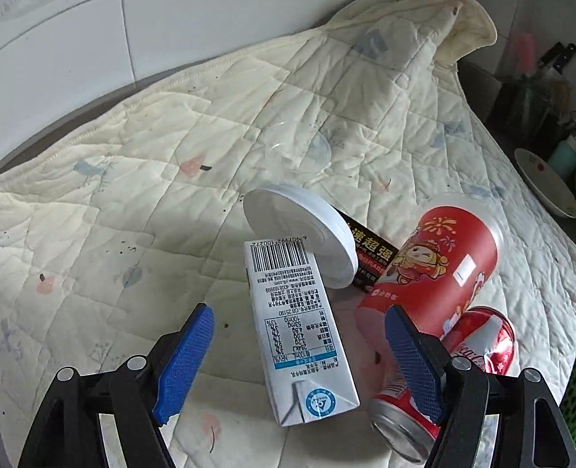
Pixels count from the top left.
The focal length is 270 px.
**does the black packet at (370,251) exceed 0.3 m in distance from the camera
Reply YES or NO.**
NO

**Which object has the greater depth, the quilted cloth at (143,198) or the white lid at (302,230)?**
The quilted cloth lies farther out.

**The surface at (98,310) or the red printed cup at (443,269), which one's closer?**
The nearer one is the red printed cup at (443,269).

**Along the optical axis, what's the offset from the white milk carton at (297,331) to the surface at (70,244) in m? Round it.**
0.08 m farther.

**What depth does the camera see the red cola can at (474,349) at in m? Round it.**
It's 0.13 m away.

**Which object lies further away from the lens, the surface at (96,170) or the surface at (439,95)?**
That's the surface at (439,95).

